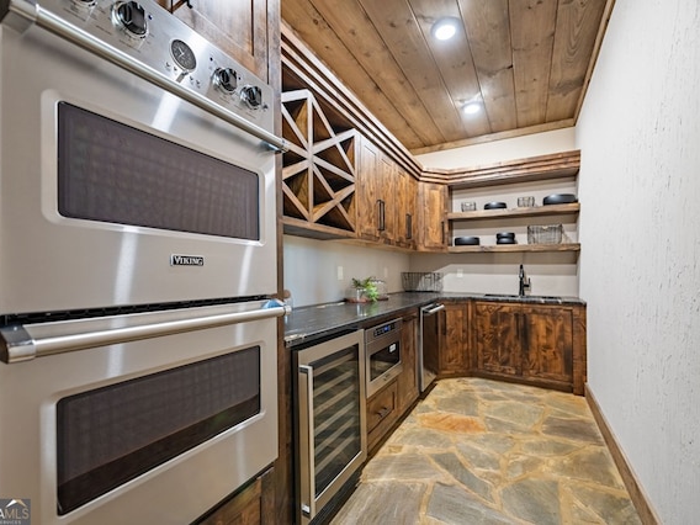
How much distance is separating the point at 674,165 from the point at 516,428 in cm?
206

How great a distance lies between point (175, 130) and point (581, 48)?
3155mm

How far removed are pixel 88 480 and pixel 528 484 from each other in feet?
6.88

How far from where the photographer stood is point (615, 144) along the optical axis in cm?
217

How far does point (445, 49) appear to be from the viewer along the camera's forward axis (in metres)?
2.66

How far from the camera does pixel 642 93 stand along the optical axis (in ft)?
5.48

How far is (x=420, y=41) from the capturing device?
8.39 feet

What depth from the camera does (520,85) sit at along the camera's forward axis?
3210 mm

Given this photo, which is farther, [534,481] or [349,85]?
[349,85]

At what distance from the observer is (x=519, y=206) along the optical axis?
4055mm

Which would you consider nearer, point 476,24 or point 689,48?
point 689,48

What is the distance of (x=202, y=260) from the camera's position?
974 mm

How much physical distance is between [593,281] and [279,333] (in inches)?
111

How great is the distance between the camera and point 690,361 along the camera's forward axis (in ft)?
3.89

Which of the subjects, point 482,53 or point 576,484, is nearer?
point 576,484

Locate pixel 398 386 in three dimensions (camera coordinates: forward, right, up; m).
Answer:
(2.57, 0.37, -0.93)

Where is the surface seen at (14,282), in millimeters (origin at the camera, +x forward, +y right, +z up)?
(617, -616, -37)

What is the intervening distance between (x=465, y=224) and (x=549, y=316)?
1552 millimetres

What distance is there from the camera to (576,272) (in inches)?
151

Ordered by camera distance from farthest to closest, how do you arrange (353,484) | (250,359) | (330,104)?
(330,104), (353,484), (250,359)

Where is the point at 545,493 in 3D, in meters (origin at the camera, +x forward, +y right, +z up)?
(1.84, 1.05, -1.24)

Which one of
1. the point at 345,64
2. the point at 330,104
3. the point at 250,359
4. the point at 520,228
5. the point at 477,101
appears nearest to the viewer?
the point at 250,359

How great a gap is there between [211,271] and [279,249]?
35cm
